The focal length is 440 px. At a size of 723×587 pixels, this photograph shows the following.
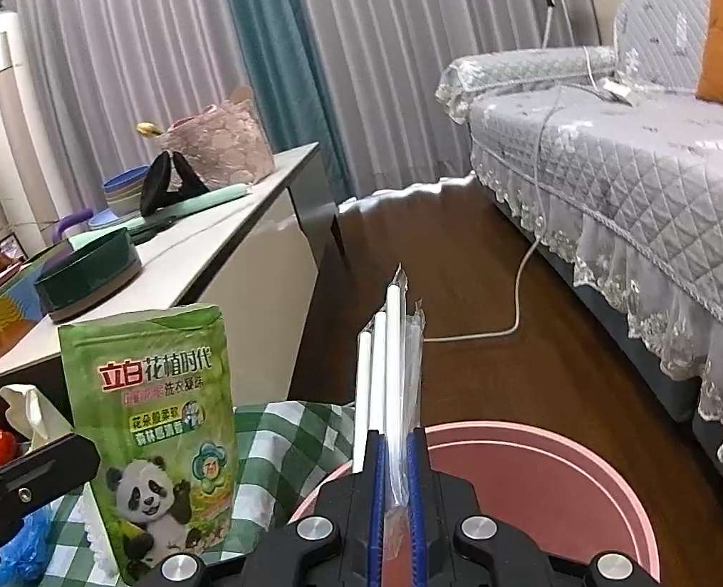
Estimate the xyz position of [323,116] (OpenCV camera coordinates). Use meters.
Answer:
(-0.191, -0.841, 1.955)

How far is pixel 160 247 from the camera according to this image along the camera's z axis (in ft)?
1.934

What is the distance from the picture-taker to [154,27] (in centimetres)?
172.9

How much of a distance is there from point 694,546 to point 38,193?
2.535 m

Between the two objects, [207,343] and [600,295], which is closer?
[207,343]

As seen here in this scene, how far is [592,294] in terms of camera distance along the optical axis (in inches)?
28.60

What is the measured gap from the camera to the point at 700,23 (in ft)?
2.660

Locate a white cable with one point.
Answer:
(517, 309)

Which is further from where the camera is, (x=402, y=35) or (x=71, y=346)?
(x=402, y=35)

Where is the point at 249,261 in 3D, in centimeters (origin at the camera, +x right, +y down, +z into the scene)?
(-14.9, -4.5, 57.1)

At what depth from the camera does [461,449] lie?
1.059 ft

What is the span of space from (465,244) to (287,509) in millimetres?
1163

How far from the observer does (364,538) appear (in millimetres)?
73

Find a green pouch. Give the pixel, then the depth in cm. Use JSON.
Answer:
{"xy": [153, 434], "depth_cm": 17.3}

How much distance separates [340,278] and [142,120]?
1496 millimetres

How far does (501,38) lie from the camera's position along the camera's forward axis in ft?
5.925

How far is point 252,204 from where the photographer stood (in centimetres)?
66.2

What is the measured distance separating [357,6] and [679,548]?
86.98 inches

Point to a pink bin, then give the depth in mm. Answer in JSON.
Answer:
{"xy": [537, 489], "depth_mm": 299}

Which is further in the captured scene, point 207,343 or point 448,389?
point 448,389
